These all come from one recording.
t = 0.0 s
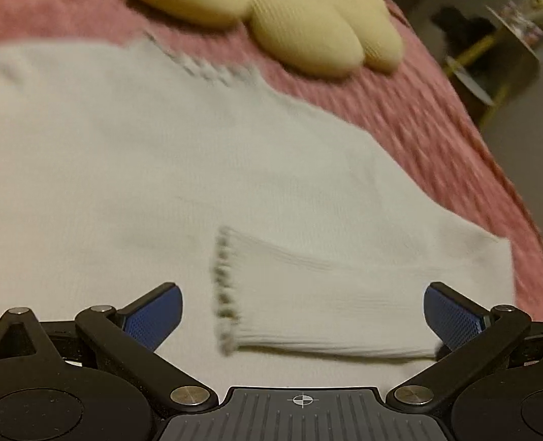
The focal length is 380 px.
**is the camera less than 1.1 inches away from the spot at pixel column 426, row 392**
no

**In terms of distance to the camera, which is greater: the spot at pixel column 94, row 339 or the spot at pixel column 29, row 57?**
the spot at pixel column 29, row 57

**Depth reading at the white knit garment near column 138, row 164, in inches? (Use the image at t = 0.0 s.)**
9.1 inches

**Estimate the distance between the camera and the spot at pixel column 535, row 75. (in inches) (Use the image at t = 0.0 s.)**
63.5 inches

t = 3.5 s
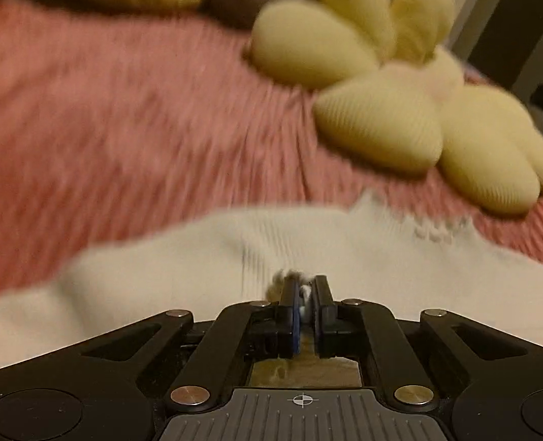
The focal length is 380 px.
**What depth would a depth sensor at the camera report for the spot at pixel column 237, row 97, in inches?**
15.7 inches

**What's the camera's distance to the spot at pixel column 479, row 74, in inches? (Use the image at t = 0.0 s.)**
74.0 inches

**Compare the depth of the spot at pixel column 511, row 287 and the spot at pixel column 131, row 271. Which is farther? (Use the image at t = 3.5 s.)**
the spot at pixel column 511, row 287

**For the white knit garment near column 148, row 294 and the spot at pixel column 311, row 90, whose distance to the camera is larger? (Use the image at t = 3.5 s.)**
the spot at pixel column 311, row 90

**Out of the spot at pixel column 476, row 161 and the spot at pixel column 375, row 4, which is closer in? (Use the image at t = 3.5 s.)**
the spot at pixel column 476, row 161

